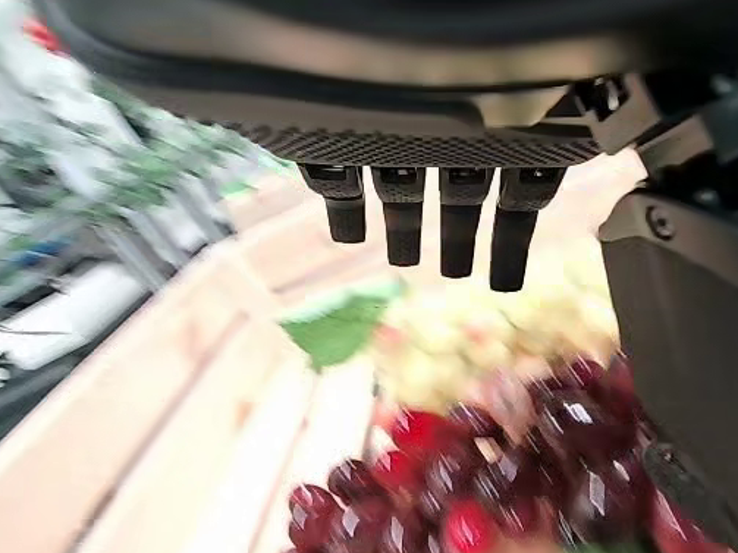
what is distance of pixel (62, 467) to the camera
Maybe 27.4 centimetres.

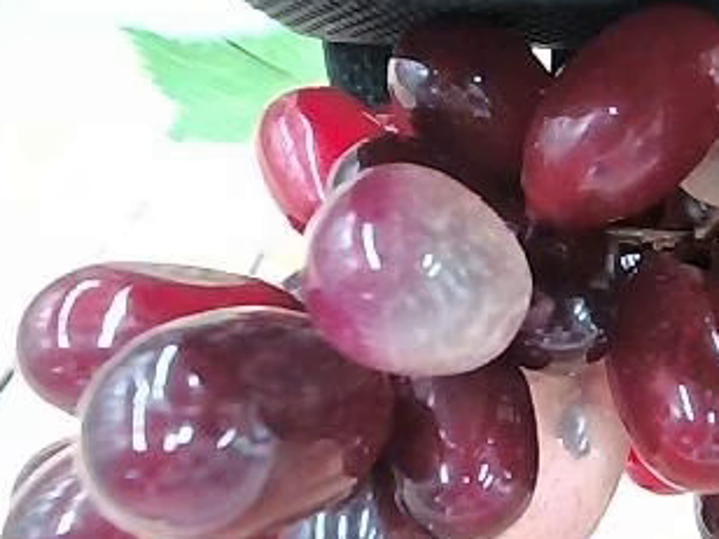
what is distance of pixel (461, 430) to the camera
Maybe 7.3 centimetres.

